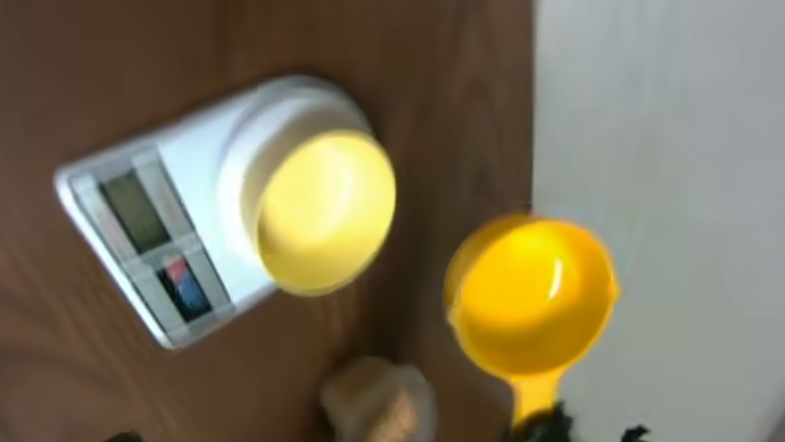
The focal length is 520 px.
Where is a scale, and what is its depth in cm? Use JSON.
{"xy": [156, 196], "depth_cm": 33.6}
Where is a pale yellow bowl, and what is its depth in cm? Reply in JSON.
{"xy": [326, 204], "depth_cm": 40.7}
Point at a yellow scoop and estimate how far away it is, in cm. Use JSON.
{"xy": [534, 331], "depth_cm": 22.3}
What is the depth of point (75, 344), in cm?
36.5
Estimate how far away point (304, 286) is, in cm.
38.0
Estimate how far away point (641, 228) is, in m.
0.603
